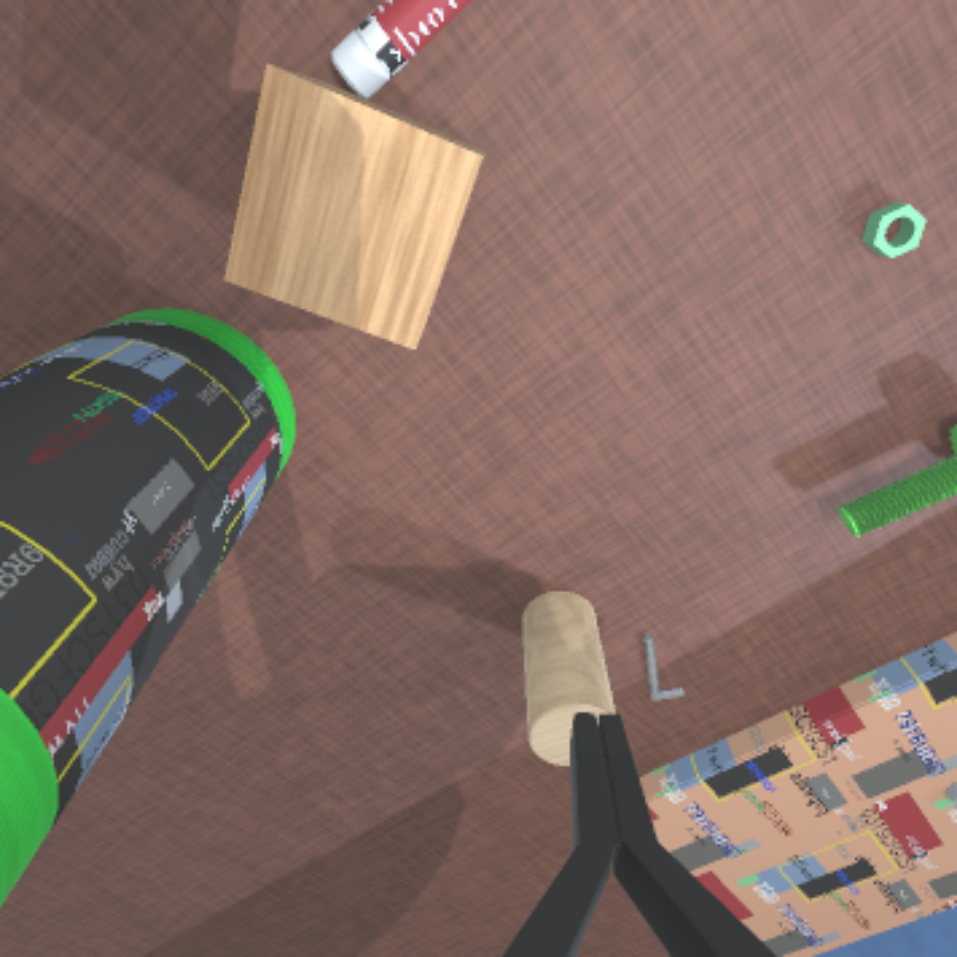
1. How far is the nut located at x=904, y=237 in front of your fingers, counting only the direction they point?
About 9.6 centimetres.
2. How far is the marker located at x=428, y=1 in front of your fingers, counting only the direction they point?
About 8.9 centimetres.
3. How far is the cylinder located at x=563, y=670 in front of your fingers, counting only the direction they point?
About 5.7 centimetres.
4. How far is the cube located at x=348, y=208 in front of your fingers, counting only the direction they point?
About 5.5 centimetres.
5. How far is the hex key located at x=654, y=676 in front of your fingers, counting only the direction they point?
About 9.3 centimetres.
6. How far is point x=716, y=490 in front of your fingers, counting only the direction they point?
About 9.8 centimetres.
